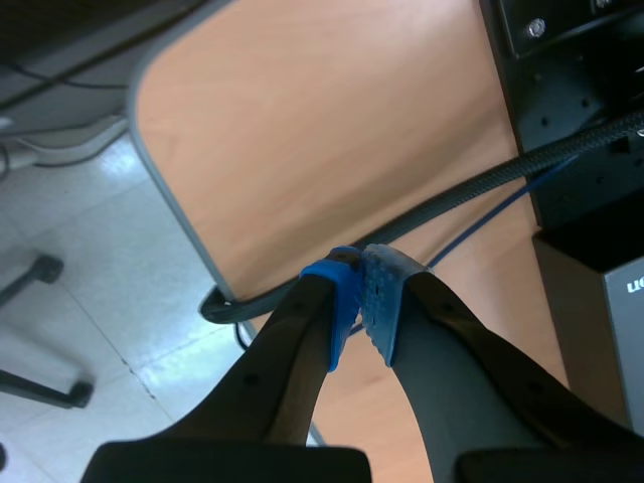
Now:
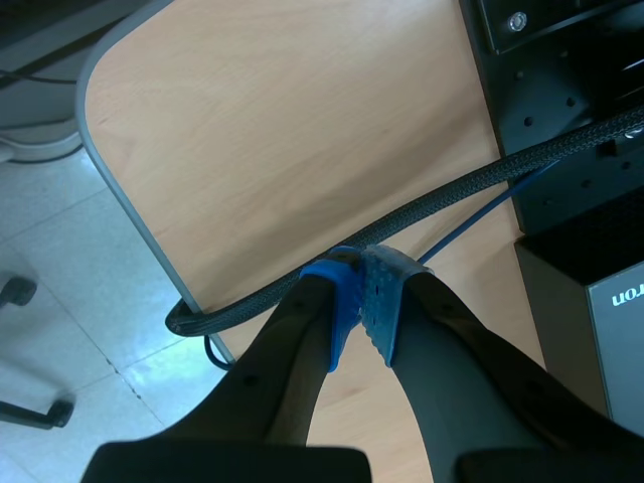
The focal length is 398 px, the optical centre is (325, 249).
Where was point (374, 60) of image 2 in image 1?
[402, 64]
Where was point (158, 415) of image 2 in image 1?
[171, 414]
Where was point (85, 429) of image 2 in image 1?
[99, 428]
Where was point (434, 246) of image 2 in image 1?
[455, 239]
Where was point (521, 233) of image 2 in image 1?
[538, 227]
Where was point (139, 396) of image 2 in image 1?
[153, 396]
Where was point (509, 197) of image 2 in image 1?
[527, 193]
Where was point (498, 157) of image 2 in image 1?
[516, 154]
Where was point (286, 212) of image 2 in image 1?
[316, 206]
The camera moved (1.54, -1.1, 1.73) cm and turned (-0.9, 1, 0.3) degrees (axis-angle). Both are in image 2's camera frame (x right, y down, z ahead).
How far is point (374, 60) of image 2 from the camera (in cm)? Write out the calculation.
Same point in image 1: (402, 64)
Lens distortion: small
Corrected for the turn = (402, 64) rotated by (0.9, -1, -0.3) degrees = (394, 57)
Parallax in x = 394 - 374 = 20 px
Pixels from centre = 394 - 325 = 69 px
Depth = (focal length * move right - pixels from centre * move ahead) / parallax = (398 * 1.54 - 69 * 1.73) / 20 = (612.92 - 119.37) / 20 = 493.55 / 20 = 24.7 cm
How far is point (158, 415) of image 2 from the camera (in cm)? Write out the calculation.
Same point in image 1: (171, 414)
Lens distortion: small
Corrected for the turn = (171, 414) rotated by (0.9, -1, -0.3) degrees = (165, 409)
Parallax in x = 165 - 158 = 7 px, too small to triangulate
Estimated depth ≈ 123.3 cm
